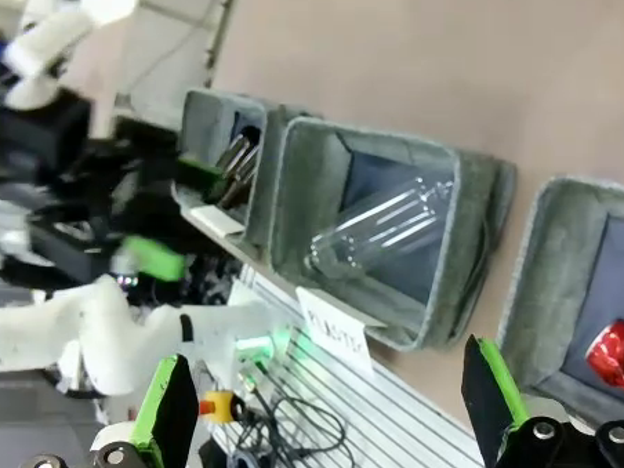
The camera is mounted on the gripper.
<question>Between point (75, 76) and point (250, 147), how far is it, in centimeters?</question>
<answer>181.4 cm.</answer>
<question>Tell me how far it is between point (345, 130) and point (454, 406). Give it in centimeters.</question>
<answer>35.8 cm.</answer>
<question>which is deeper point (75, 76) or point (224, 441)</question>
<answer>Point (75, 76).</answer>
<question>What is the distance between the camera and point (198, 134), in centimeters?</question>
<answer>93.4 cm.</answer>
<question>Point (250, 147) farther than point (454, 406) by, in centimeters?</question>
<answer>31.2 cm.</answer>
